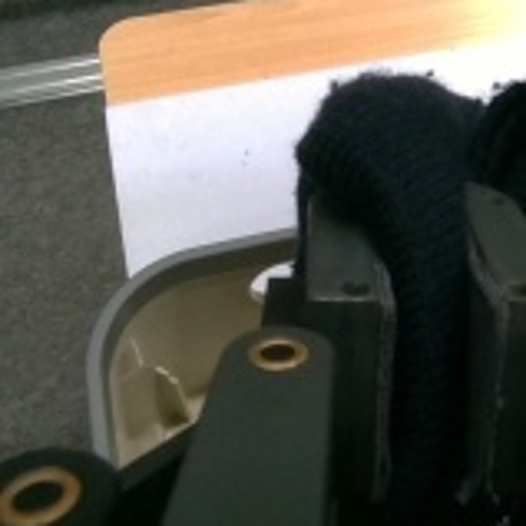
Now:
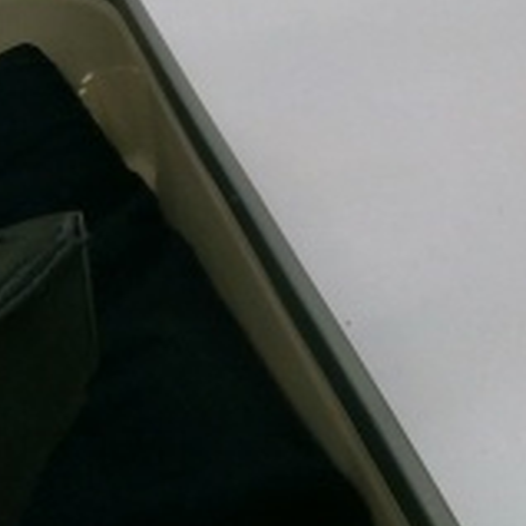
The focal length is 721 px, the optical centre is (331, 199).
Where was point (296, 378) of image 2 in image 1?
out of view
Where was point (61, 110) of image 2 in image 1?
out of view
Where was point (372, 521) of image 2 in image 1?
out of view
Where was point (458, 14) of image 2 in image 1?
out of view
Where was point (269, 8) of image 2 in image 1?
out of view
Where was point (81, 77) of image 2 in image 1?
out of view
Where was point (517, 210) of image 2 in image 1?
out of view
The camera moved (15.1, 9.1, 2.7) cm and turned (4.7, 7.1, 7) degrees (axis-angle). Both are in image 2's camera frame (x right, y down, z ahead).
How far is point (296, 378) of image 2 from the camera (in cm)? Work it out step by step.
In image 1: out of view, so can't triangulate
Depth ≈ 17.0 cm
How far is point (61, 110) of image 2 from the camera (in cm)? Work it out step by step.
In image 1: out of view, so can't triangulate
Depth ≈ 24.6 cm
